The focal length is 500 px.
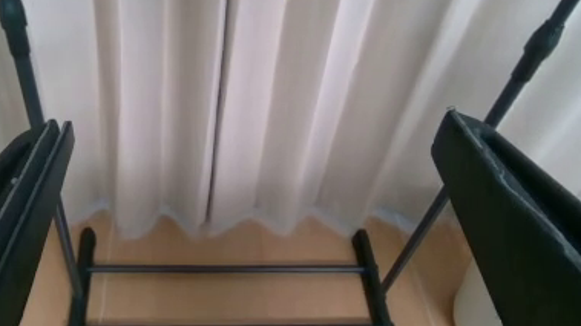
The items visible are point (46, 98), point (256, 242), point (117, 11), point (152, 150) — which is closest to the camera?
point (117, 11)

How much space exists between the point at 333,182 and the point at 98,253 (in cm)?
66.8

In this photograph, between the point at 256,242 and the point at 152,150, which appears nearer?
the point at 152,150

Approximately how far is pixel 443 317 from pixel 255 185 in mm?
599

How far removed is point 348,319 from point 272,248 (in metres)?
0.273

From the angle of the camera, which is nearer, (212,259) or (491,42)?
(491,42)

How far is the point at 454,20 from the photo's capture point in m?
0.988

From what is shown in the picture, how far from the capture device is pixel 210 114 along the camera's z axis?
1.058 meters

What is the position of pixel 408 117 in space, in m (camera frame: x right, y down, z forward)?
(0.260, -0.105, 1.182)

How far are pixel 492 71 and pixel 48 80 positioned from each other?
935 millimetres

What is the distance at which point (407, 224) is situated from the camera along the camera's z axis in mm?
1562

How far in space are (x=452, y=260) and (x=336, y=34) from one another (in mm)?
837

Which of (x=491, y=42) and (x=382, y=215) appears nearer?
(x=491, y=42)

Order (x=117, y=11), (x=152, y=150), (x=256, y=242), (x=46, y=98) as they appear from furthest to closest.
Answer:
(x=256, y=242), (x=152, y=150), (x=46, y=98), (x=117, y=11)

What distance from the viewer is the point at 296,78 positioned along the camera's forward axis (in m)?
1.073

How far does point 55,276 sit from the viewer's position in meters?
1.233

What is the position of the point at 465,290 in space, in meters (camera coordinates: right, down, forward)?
(0.418, 0.310, 1.297)

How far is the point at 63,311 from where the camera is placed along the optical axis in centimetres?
117.8

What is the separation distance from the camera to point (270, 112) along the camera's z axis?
1164 mm

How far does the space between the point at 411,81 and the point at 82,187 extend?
32.86 inches

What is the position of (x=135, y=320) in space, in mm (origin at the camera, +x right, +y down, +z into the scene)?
(-385, 393, 1204)

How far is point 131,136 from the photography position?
1.086m

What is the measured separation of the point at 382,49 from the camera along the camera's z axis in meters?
1.075
